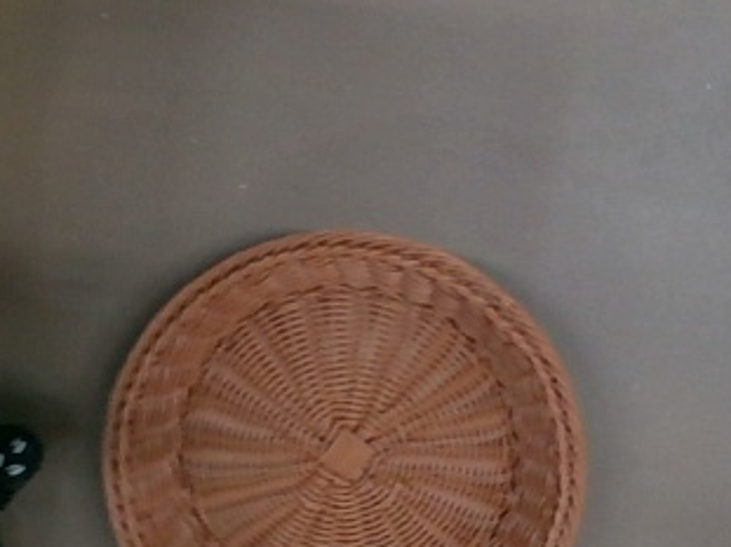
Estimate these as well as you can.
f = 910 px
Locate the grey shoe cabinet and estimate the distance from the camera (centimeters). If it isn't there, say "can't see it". can't see it
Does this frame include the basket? yes
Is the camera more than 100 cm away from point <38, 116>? no
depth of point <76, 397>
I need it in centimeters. approximately 60.4 cm
